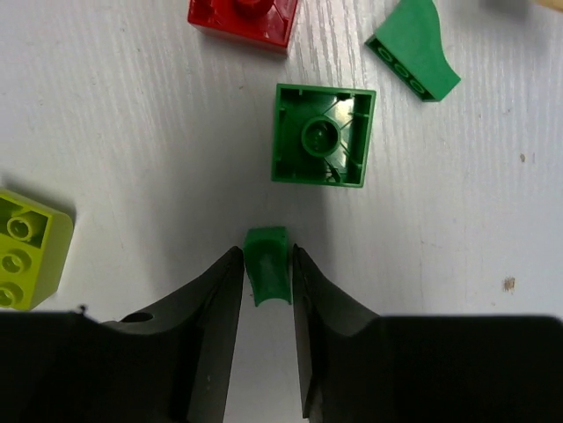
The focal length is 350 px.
Depth of the surface at (256, 206) from the viewer? Use cm. Digits only.
Answer: 14.4
From the camera, how far is the surface at (47, 235)? Use cm. Digits only.
Answer: 13.1
how far apart the surface at (149, 129) and the surface at (47, 235)
Use cm. Digits only.
Answer: 5.7
Camera-to-surface at (149, 129) range? Use cm. Digits only.
Answer: 13.6
What's the distance to the surface at (285, 402) from the camera position? Use cm. Digits only.
Answer: 17.5
does the surface at (166, 263) sit further than 7 cm away from the lens
Return a boolean.
Answer: True
how far away is the surface at (500, 165) from the camera in this shot
Use cm. Digits only.
Answer: 13.6
